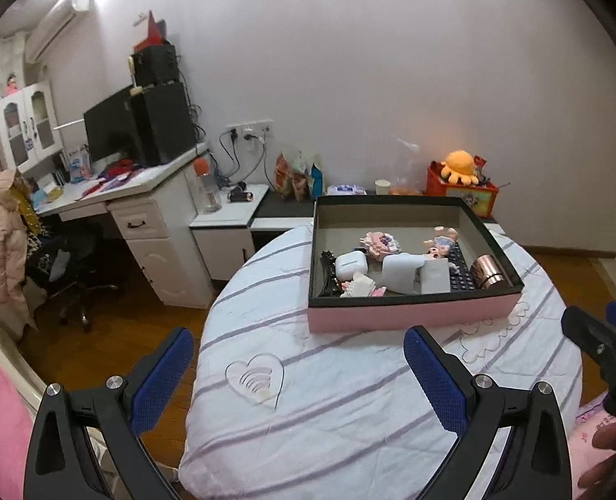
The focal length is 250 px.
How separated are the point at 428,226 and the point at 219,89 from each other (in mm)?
1182

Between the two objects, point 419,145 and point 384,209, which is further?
point 419,145

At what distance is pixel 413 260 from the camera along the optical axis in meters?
0.29

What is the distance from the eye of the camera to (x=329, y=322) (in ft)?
0.92

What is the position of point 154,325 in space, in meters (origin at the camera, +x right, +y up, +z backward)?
(-0.845, -0.416, -1.177)

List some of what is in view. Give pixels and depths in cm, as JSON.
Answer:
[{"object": "white case", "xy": [350, 264], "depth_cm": 32.8}, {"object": "white striped cloth", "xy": [344, 395], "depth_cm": 22.5}, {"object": "copper cylinder", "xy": [488, 272], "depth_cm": 28.2}, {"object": "monitor", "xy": [113, 136], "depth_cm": 104.4}, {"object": "black remote", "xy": [462, 272], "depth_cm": 32.0}, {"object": "black hair clip", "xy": [327, 272], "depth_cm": 35.4}]

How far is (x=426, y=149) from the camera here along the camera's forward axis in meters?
1.10

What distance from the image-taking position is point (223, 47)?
89.4cm

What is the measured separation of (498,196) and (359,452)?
1.54m

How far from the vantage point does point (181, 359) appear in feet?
0.29

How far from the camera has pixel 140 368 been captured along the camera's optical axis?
6.8 cm

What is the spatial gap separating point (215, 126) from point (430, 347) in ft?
4.58

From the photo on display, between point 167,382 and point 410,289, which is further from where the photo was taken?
point 410,289

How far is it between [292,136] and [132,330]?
1.38 meters

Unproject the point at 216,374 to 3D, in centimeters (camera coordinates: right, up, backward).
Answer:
(-10.2, -14.0, -24.8)

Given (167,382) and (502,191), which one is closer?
(167,382)

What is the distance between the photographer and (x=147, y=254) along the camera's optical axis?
1028 millimetres

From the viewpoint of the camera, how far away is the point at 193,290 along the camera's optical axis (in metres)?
1.17
